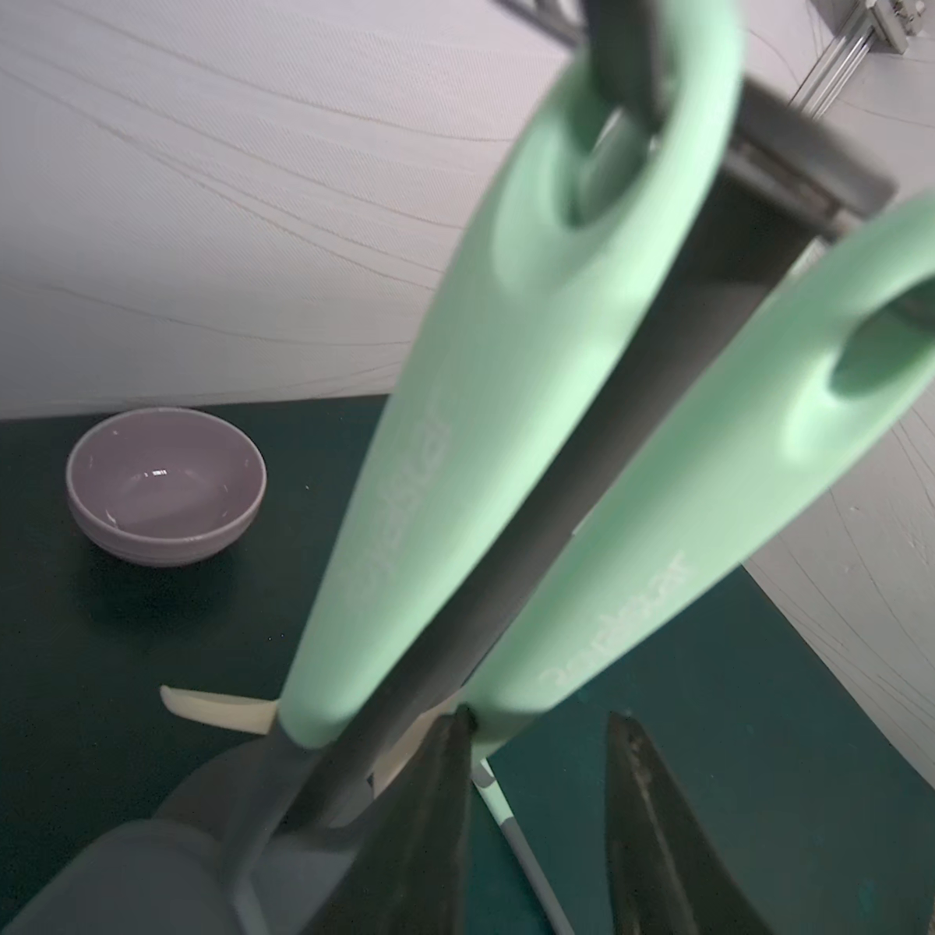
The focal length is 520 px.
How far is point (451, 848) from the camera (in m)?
0.069
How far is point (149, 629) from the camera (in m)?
0.348
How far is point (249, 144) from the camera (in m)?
0.368
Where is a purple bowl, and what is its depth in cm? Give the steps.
Position in the image: (163, 469)
Edge pixels: (165, 407), (165, 566)
Size in the image = 566 − 407 = 159 px
True size ≈ 11.6 cm
Depth = focal length × true size / size in the image = 520 × 11.6 / 159 = 37.9 cm
